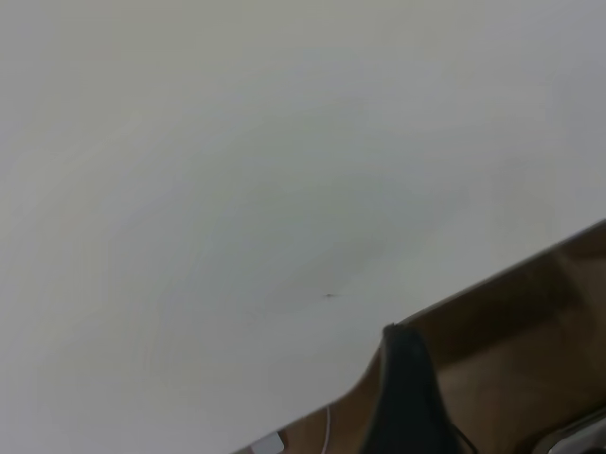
Which one is closer up, pixel (160, 102) or pixel (417, 235)?
Pixel (417, 235)

I'd like to know the distance between pixel (82, 200) and pixel (417, 235).
~24.8 cm

How far does pixel (82, 200) lie from the point of view of this shot?
~43.6 cm

Distance from pixel (94, 192) to pixel (431, 48)?
~26.5 cm

Depth estimate for pixel (412, 20), please.
~41.2 cm

Give me the depth of pixel (94, 192).
~43.6 cm

